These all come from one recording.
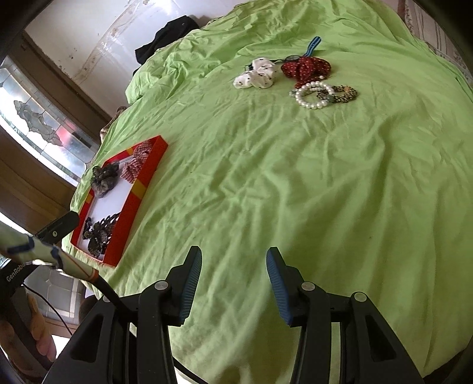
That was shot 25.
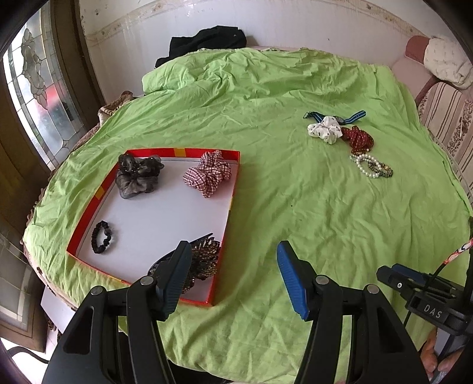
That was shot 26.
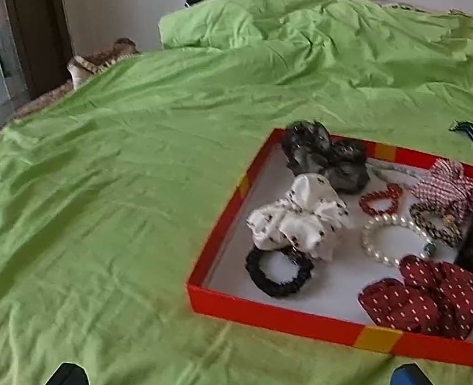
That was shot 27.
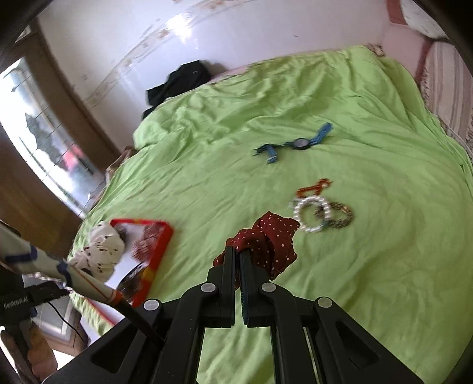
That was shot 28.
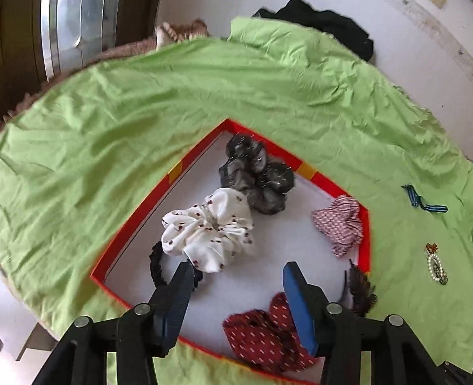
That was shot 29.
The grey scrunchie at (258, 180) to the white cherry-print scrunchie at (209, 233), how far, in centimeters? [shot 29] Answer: about 8.9 centimeters
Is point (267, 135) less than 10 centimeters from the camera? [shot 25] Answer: no
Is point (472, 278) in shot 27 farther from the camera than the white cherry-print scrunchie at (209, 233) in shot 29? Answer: yes
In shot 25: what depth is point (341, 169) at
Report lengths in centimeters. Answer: about 15.3 centimeters
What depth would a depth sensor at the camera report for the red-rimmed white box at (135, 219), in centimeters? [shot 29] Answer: about 18.3 centimeters
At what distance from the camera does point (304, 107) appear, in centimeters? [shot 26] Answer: about 48.2 centimeters
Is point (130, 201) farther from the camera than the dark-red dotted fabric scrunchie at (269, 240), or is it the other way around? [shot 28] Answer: point (130, 201)
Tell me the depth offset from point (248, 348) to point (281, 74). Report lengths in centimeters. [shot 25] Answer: about 19.0 centimeters
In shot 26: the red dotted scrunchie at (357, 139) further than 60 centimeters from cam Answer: no
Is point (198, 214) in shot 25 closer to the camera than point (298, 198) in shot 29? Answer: yes
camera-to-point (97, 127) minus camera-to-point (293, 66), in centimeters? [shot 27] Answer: about -15.9 centimeters
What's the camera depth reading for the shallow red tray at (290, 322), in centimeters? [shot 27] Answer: about 21.9 centimeters
